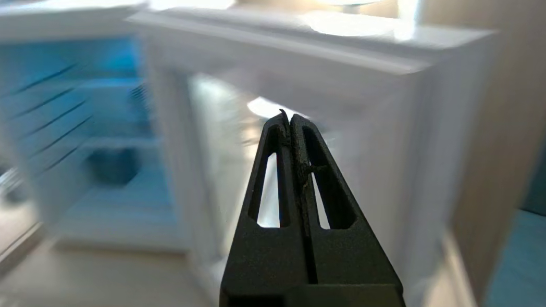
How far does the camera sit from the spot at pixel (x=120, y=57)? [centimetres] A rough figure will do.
70 centimetres

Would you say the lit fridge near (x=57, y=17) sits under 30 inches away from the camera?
yes

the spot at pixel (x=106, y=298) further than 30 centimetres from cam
yes

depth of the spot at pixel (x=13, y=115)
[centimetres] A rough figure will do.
61 centimetres

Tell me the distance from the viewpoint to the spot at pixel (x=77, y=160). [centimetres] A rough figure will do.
76 centimetres

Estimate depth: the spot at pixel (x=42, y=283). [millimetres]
648 millimetres

